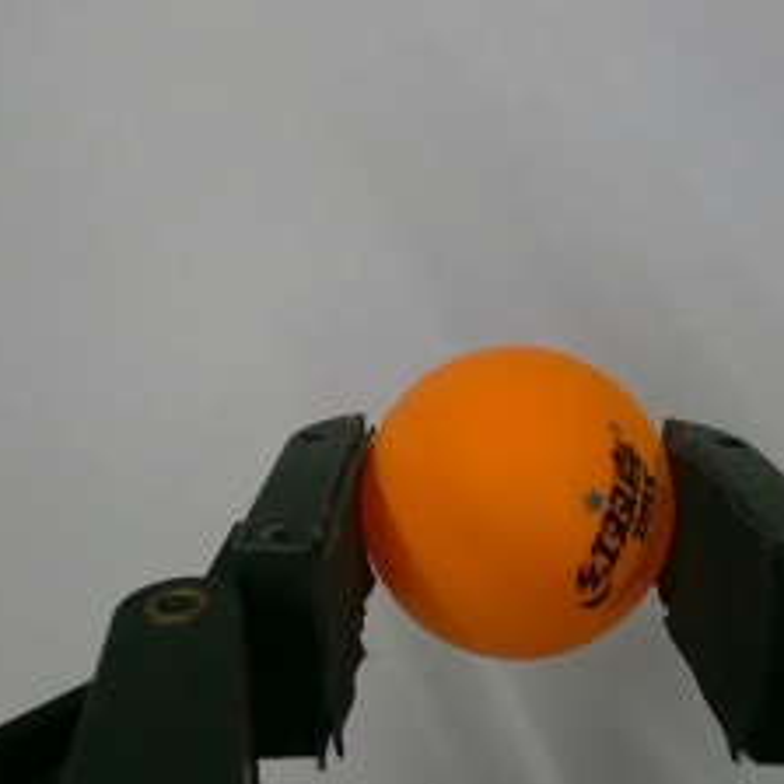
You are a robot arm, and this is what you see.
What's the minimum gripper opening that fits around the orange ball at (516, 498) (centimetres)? 3.5 cm
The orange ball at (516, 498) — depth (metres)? 0.080 m
